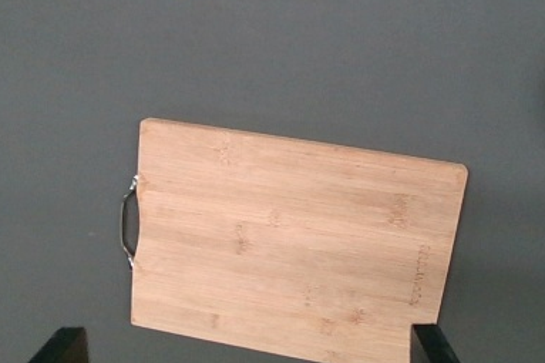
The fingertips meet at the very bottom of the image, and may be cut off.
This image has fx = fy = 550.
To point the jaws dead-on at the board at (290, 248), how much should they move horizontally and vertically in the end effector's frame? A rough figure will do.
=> Right 1 inch, then down 3 inches
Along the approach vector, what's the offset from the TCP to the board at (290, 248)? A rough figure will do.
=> About 16 inches
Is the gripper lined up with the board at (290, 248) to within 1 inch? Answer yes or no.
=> No
